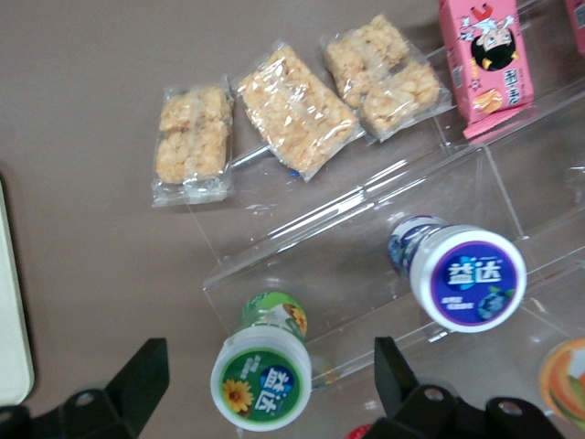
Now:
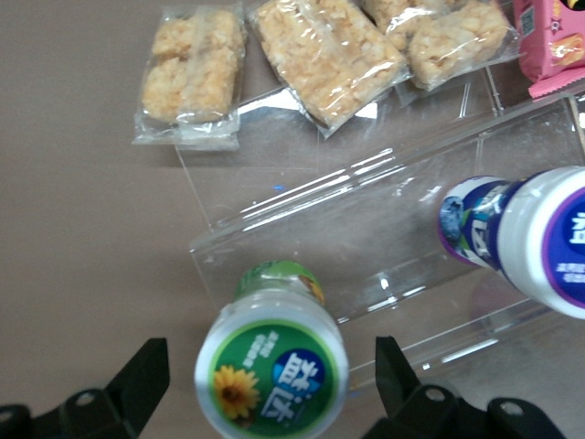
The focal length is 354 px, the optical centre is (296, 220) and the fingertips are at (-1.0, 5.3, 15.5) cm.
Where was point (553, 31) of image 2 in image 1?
[474, 88]
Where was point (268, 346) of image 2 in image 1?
[254, 364]
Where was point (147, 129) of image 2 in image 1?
[162, 192]
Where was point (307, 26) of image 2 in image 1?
[280, 95]
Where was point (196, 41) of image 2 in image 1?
[193, 117]
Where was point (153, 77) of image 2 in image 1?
[162, 149]
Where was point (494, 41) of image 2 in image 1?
[429, 99]
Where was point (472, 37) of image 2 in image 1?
[410, 97]
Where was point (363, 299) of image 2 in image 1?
[337, 315]
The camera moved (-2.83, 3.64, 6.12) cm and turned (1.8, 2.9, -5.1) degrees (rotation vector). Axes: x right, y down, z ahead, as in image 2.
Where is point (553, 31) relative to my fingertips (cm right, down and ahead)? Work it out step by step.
Match in image 1: (474, 88)
Lens distortion: small
With the camera's turn undone = (474, 88) rotated by (-1.8, -2.9, 5.1) degrees = (460, 118)
Parallax in x = 460 - 553 = -93 px
Pixels from centre = 460 - 296 = 164 px
Depth = (focal length × move right - pixels from centre × move ahead) / parallax = (354 × (-2.83) - 164 × 6.12) / (-93) = (-1001.82 - 1003.68) / (-93) = -2005.5 / (-93) = 21.6 cm
Right of the camera ≈ 15.9 cm
Down from the camera ≈ -11.7 cm
Offset = (right, down, depth) - fingertips = (15.9, -11.7, 21.6) - (-1.0, 5.3, 15.5) = (16.9, -17.0, 6.1) cm
Would closing now pinch that exact spot? no
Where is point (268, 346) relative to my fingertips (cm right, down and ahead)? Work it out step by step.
Match in image 1: (254, 364)
Lens distortion: small
With the camera's turn undone = (254, 364) rotated by (-1.8, -2.9, 5.1) degrees = (222, 373)
Parallax in x = 222 - 268 = -46 px
Pixels from centre = 222 - 296 = -74 px
Depth = (focal length × move right - pixels from centre × move ahead) / parallax = (354 × (-2.83) - (-74) × 6.12) / (-46) = (-1001.82 - (-452.88)) / (-46) = -548.94 / (-46) = 11.9 cm
Right of the camera = (x - centre x) × depth / focal length = (268 - 296) × 11.9 / 354 = -0.9 cm
Down from the camera = (y - centre y) × depth / focal length = (346 - 220) × 11.9 / 354 = 4.2 cm
Offset = (right, down, depth) - fingertips = (-0.9, 4.2, 11.9) - (-1.0, 5.3, 15.5) = (0.1, -1.1, -3.6) cm
Would closing now pinch that exact spot? maybe
